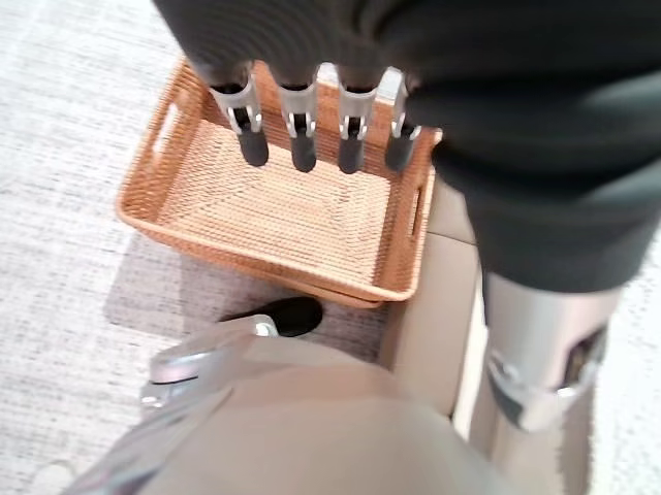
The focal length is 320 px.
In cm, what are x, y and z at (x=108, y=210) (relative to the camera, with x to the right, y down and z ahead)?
(-41.9, -10.4, 59.0)

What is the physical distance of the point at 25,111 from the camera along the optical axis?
602 mm

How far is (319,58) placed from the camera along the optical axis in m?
0.070

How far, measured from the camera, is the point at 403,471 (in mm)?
106

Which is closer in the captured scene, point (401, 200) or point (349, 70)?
point (349, 70)

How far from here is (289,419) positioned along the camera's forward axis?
0.138 meters

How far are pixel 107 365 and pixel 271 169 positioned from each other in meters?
0.431

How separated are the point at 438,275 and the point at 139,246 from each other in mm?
525

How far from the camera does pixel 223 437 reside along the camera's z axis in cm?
13.5

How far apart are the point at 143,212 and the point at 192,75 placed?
8.16 inches

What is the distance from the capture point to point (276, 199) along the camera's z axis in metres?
0.518

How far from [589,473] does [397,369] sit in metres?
0.198

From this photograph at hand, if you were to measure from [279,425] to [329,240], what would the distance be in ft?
1.305

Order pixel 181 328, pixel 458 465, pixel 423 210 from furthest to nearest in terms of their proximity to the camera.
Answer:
1. pixel 181 328
2. pixel 423 210
3. pixel 458 465

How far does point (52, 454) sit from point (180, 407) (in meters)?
0.535

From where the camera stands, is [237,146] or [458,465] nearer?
[458,465]

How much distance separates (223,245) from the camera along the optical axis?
0.400m

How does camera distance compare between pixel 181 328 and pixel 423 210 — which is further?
pixel 181 328

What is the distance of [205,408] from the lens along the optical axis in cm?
16.8

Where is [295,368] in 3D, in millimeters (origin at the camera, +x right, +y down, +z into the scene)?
(-25, 63, 196)

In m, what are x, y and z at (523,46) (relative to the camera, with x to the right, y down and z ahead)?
(0.025, -0.030, 0.043)

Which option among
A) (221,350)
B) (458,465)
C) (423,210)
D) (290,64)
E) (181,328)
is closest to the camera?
(290,64)

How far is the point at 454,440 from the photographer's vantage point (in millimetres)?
139
